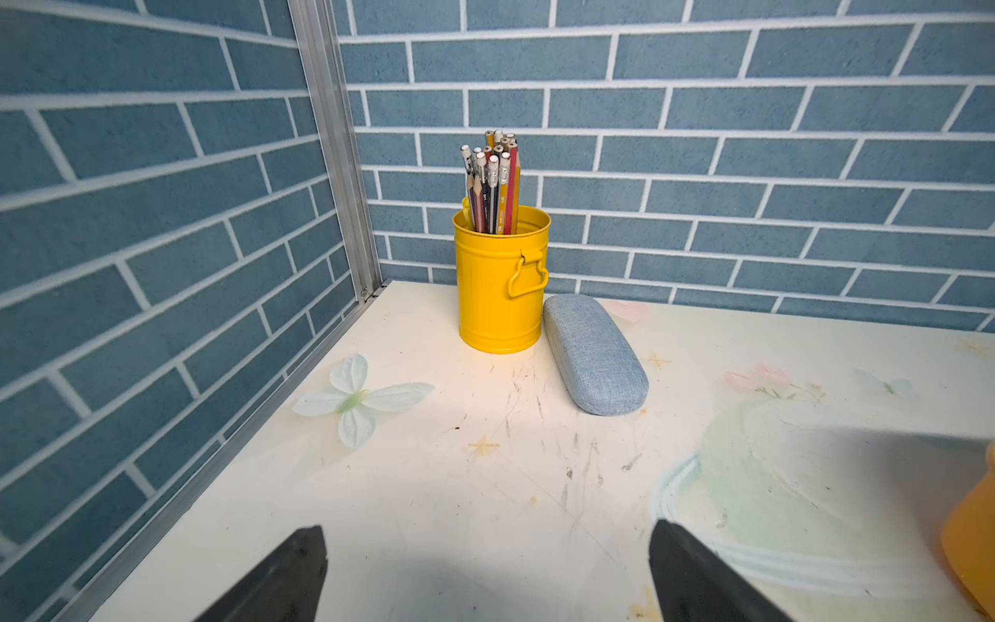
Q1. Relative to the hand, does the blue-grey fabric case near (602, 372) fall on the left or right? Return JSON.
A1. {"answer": "right"}

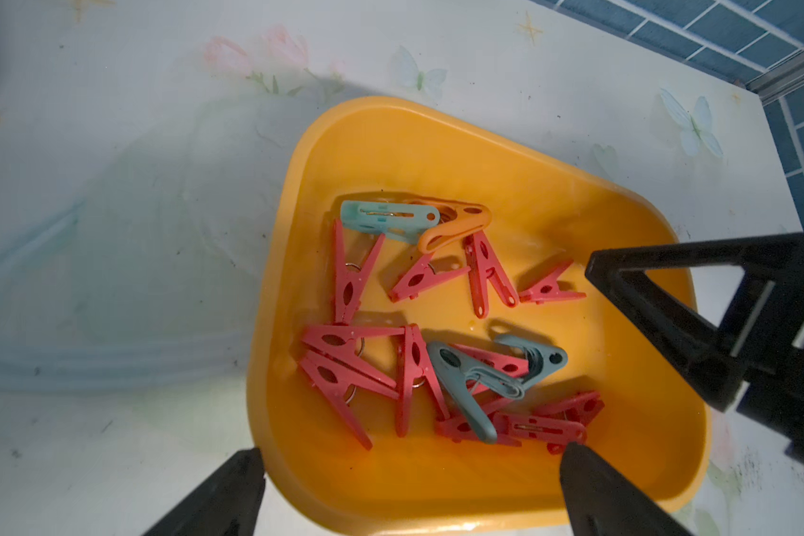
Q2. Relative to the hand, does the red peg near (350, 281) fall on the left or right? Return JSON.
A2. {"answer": "left"}

